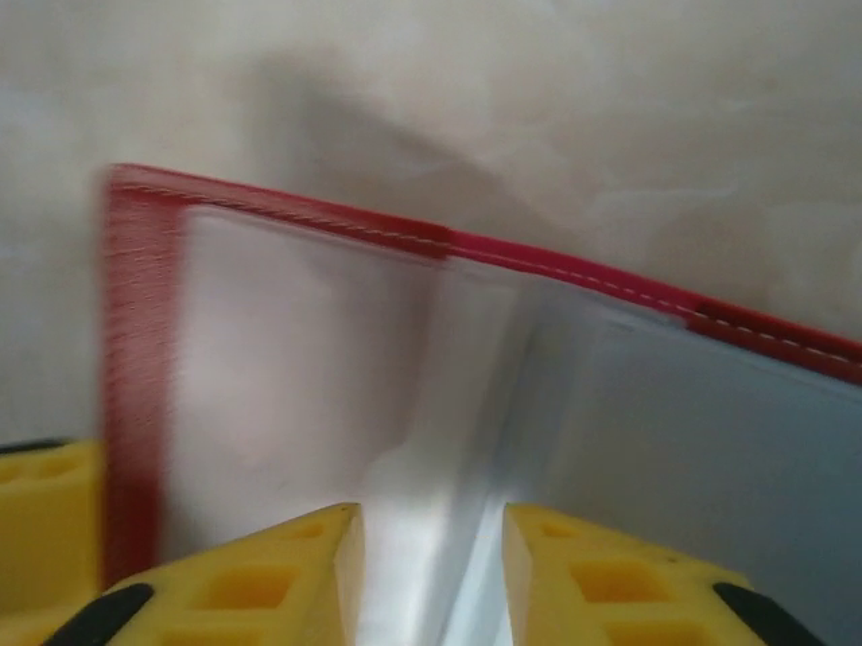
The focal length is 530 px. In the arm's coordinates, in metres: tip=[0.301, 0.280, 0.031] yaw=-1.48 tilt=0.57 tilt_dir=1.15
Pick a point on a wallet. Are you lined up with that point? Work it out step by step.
Wallet: pixel (310, 353)
Where the gripper would land: (478, 484)
Offset right in the image ~ -0.042 m
Offset up in the image ~ 0.025 m
Image right, in the arm's axes = (cos(yaw), sin(yaw)) = (cos(-1.48), sin(-1.48)) = (0.091, -0.996)
Image up, in the arm's axes = (-sin(yaw), cos(yaw)) = (0.996, 0.091)
Move = offset right * image right + offset up * image up = -0.042 * (0.091, -0.996) + 0.025 * (0.996, 0.091) = (0.021, 0.044) m
Goal = tip + move = (0.301, 0.280) + (0.021, 0.044) = (0.322, 0.324) m
Length of the move = sqrt(0.021**2 + 0.044**2) = 0.049 m
Lined up (within 0.02 m)? 0.049 >= 0.02, so no
